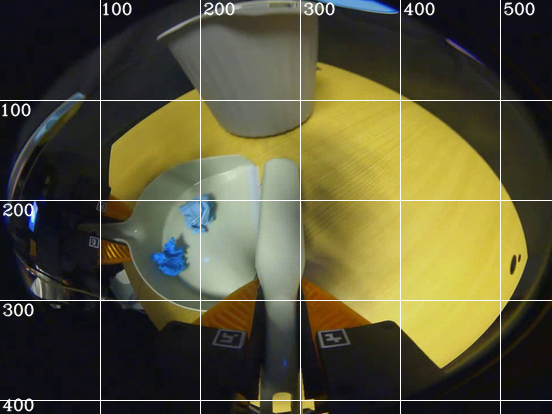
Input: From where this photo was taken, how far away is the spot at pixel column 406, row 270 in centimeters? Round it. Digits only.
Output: 17
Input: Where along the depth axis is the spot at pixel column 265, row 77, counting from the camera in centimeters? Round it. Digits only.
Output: 15
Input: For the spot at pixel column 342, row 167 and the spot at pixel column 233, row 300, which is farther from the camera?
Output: spot at pixel column 342, row 167
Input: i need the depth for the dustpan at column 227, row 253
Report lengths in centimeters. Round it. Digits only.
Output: 21
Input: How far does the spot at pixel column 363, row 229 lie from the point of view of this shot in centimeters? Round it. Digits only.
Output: 20
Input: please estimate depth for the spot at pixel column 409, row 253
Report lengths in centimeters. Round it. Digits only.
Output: 18
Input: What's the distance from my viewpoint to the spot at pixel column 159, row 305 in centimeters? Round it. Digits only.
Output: 20
